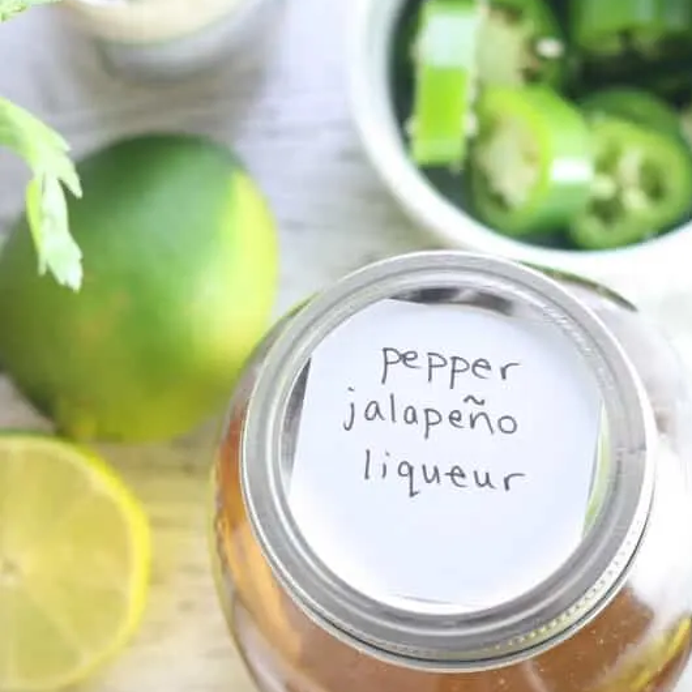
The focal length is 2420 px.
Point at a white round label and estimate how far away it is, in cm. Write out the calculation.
Location: (445, 453)
Endpoints: (325, 563), (567, 338)
Apparent size = √((567 - 325)² + (563 - 338)²) = 330 px
True size ≈ 5.7 cm
Distance = focal length · true size / apparent size = 2420 · 5.7 / 330 = 41.8 cm
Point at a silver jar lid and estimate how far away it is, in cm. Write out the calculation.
Location: (448, 460)
Endpoints: (308, 304), (588, 620)
Apparent size = √((588 - 308)² + (620 - 304)²) = 422 px
True size ≈ 7.2 cm
Distance = focal length · true size / apparent size = 2420 · 7.2 / 422 = 41.3 cm
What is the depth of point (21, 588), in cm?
55.9
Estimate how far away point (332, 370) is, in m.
0.420
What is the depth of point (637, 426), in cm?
41.9
